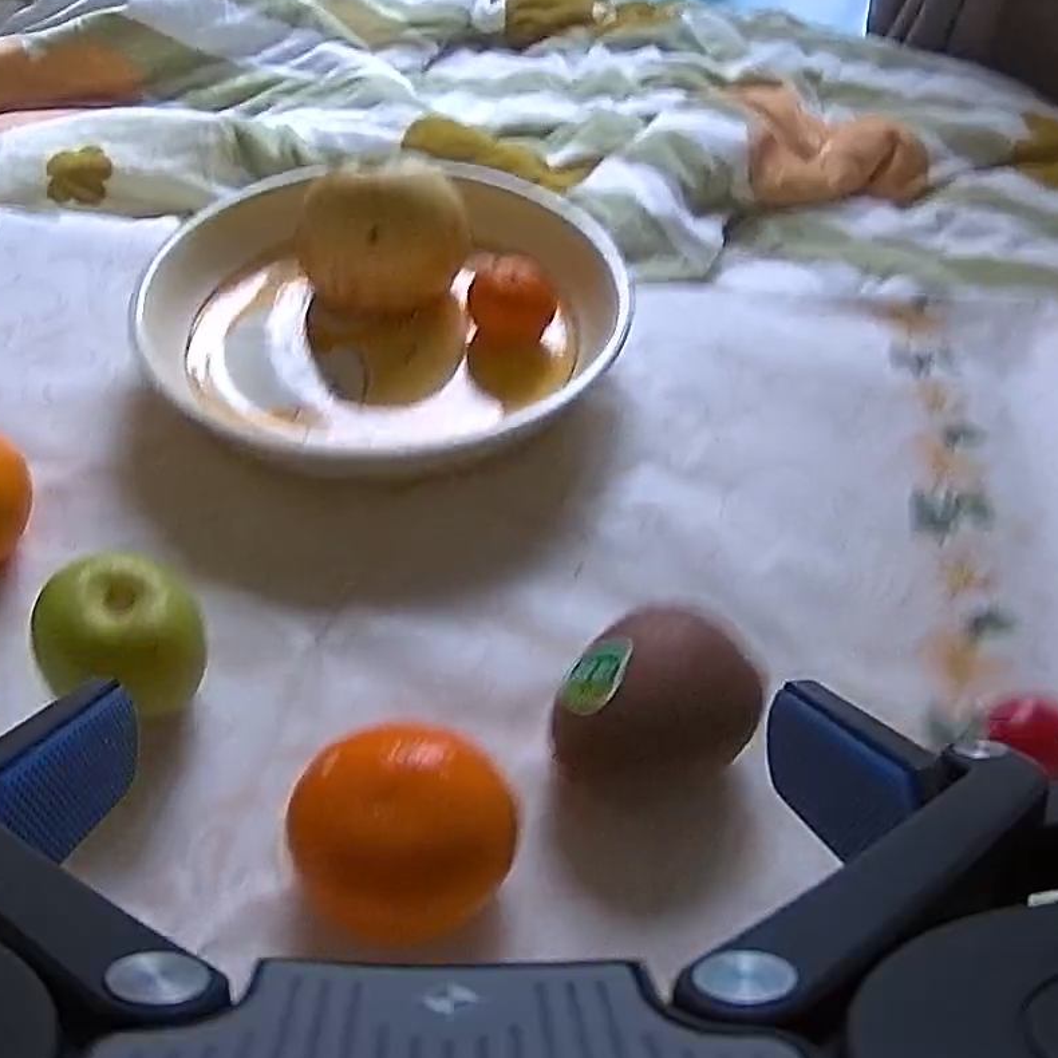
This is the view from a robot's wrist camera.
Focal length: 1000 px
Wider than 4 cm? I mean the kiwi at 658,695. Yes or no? yes
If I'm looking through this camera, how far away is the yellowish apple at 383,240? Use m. 0.37 m
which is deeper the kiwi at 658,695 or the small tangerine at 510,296 the small tangerine
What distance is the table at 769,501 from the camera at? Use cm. 34 cm
